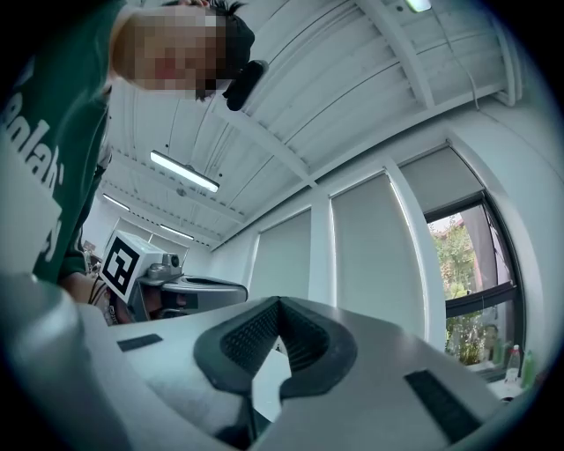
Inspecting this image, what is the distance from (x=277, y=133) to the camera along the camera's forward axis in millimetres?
1290

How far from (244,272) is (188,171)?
189.9 cm

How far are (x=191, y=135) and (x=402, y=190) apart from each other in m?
2.338

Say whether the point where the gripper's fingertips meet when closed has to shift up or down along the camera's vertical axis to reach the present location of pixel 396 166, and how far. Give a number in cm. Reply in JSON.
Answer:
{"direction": "up", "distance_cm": 62.1}

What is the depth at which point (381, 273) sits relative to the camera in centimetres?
90.9

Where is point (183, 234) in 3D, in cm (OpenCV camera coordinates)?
(-300.0, 15.6, 351.3)

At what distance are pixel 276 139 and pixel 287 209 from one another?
40.94 inches

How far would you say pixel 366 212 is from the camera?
1218 millimetres

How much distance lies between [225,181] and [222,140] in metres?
0.736

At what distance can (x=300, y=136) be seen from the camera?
4.272 ft

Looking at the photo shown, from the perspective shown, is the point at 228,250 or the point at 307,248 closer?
the point at 307,248

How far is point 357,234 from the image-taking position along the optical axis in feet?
3.978

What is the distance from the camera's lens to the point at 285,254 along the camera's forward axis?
1949mm

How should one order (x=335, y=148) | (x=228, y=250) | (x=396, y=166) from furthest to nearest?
(x=228, y=250)
(x=335, y=148)
(x=396, y=166)

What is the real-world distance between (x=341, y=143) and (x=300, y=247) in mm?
1380

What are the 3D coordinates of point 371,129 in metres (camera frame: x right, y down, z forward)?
(0.931, -1.054, 1.043)

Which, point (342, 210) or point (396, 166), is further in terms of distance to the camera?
point (342, 210)

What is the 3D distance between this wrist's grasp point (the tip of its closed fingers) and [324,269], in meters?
1.185

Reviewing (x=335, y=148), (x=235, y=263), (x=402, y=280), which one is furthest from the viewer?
(x=235, y=263)

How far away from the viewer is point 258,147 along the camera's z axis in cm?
146.6

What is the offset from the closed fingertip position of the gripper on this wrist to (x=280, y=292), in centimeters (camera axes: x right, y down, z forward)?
(-1.7, 79.7, 158.2)

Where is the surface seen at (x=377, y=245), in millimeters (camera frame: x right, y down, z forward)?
(832, 137, 1017)

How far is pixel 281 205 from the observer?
225.7 cm

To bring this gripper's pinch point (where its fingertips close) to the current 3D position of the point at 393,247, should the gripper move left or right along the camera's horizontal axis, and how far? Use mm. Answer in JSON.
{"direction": "right", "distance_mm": 914}

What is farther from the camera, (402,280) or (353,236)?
(353,236)

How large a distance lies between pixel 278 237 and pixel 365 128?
6.312 ft

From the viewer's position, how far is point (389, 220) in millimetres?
1003
